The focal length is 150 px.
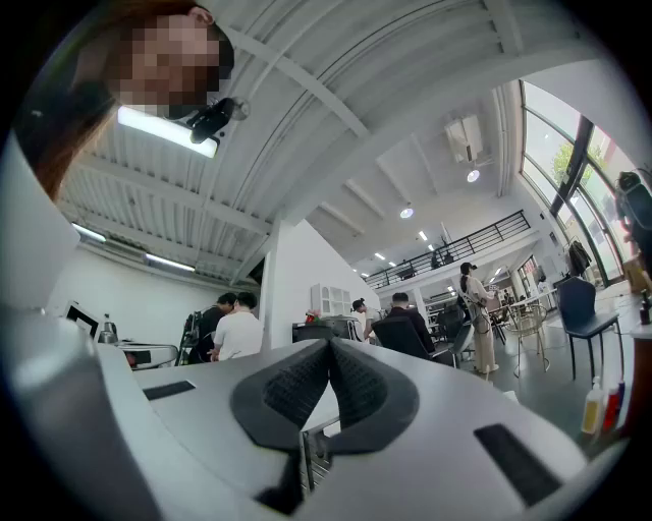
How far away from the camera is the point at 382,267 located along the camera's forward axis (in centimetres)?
791.9

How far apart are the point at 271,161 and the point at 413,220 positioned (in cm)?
706.3

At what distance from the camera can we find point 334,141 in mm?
1469

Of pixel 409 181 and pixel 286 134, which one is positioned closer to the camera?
pixel 286 134

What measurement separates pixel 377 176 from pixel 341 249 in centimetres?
432.4

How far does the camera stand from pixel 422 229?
6.427m

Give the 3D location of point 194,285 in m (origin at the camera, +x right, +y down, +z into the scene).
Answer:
(-3.734, 0.683, 3.506)

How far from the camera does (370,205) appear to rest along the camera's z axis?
22.550ft

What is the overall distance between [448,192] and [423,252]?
122.04 inches

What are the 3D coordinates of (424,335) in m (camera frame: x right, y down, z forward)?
(0.828, 0.639, 1.129)

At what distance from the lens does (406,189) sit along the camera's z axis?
6114 mm

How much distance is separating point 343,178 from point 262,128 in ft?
3.374

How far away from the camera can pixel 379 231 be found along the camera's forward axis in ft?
25.603

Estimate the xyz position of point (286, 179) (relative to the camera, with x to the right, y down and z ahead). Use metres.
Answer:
(-0.536, -1.066, 1.851)

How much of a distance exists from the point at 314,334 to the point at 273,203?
6.210 ft

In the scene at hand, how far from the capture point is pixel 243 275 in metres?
3.760

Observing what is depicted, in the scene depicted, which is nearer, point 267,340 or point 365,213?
point 267,340

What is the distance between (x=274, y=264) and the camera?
1.870 meters

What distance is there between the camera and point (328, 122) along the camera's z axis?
126.1 cm

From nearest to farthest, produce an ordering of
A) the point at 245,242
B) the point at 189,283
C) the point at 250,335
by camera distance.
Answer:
the point at 250,335 → the point at 245,242 → the point at 189,283

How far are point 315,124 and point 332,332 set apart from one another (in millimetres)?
2084

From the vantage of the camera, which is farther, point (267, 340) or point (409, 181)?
point (409, 181)

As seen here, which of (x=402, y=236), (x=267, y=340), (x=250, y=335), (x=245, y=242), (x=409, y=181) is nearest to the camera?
(x=250, y=335)
